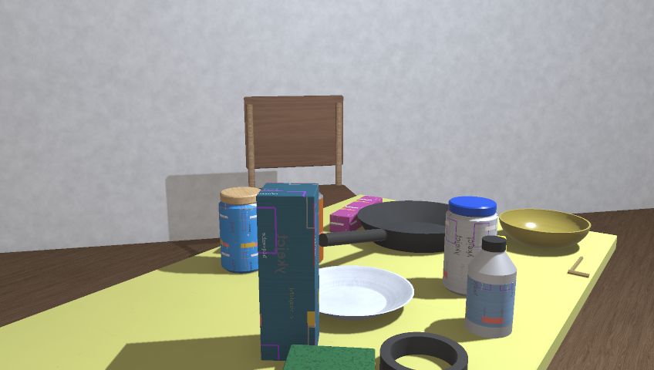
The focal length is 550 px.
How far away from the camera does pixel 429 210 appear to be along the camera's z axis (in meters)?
1.197

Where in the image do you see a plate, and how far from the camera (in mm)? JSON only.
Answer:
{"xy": [361, 292], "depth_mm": 832}

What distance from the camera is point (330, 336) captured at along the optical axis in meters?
0.707

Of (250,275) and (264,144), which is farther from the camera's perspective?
(264,144)

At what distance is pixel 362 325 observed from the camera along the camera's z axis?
2.415 feet

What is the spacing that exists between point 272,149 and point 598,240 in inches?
58.20

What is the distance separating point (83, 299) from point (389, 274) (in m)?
0.463

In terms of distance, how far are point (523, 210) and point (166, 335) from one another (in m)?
0.759

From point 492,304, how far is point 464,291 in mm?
128

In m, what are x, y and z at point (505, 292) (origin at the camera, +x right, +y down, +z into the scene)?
(0.225, 0.136, 0.690)

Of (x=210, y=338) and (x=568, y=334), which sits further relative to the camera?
(x=568, y=334)

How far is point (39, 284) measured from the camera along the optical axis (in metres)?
2.502

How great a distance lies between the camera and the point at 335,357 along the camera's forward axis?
23.95 inches

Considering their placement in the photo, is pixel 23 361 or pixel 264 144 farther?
pixel 264 144

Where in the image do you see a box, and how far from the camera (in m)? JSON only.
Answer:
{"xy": [288, 267], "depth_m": 0.622}

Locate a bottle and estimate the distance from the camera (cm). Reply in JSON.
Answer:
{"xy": [490, 290], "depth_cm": 68.9}

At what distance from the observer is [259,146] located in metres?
2.304

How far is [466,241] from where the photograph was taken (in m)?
0.803

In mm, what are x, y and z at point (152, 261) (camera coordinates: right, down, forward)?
(-887, 390, 2780)

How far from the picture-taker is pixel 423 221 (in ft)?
3.915
